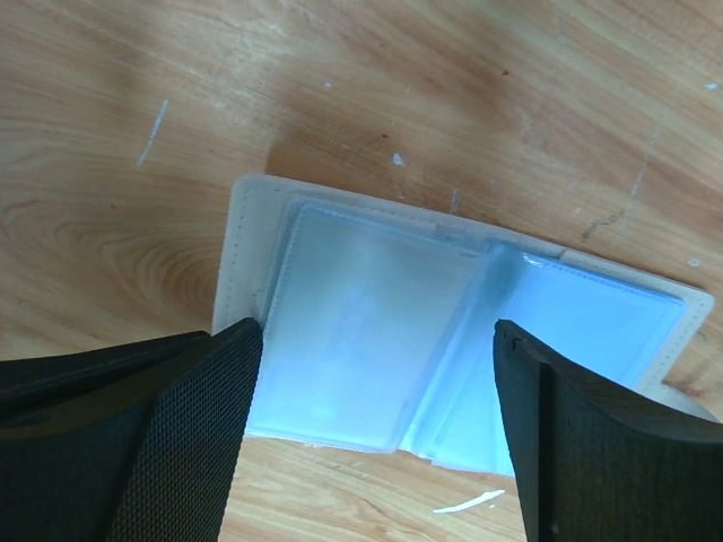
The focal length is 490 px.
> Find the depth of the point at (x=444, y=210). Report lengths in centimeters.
About 14.9 centimeters.
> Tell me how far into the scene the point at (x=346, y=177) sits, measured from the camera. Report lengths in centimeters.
14.6 centimeters from the camera.
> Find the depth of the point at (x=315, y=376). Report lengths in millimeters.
Roughly 177 millimeters from the viewpoint.
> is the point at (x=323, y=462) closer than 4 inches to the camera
No.
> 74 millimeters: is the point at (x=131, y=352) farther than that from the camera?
Yes.
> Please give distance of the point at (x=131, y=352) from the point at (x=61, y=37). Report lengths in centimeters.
Roughly 8.6 centimeters in a straight line.
